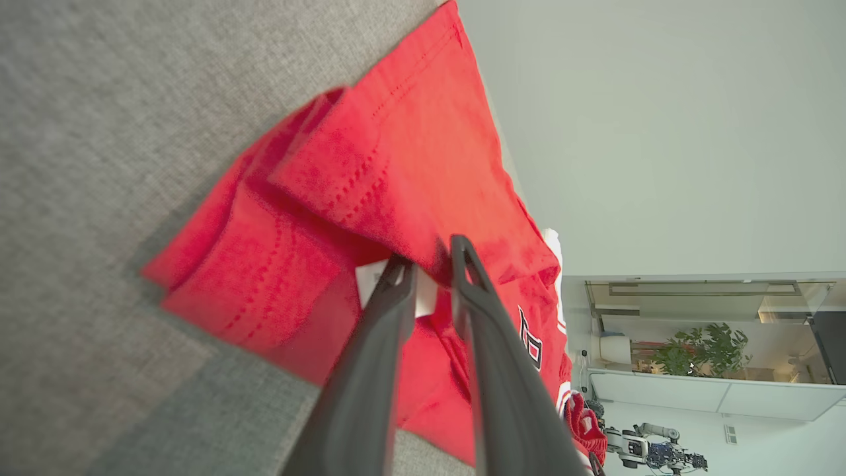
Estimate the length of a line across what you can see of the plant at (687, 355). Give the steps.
Physical size ~ 93.3 cm
Opposite edges: (655, 361), (744, 345)
Size in the image = sqrt((744 - 655)**2 + (361 - 345)**2) = 90 px
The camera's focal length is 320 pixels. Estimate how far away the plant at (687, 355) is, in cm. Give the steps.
Distance from the camera = focal length * physical size / size in the image = 320 * 93.3 / 90 = 331.7 cm
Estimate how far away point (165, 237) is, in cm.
6.7
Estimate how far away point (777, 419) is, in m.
2.44
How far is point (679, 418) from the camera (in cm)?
273.9
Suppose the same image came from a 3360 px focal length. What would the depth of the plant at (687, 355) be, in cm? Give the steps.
Distance from the camera = focal length * physical size / size in the image = 3360 * 93.3 / 90 = 3483.2 cm
